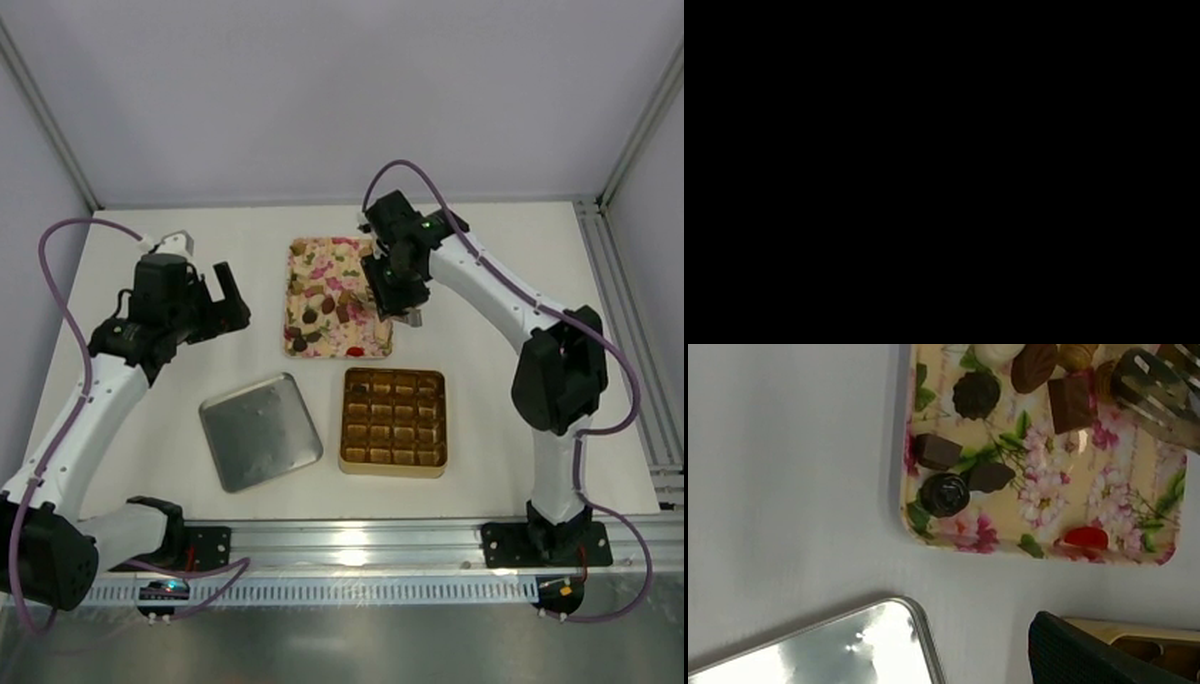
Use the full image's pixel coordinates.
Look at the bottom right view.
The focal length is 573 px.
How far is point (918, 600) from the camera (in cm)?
35.5
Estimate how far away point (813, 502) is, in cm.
33.0
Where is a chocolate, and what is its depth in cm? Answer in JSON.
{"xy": [1036, 366], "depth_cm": 35.5}
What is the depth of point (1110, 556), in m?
0.38
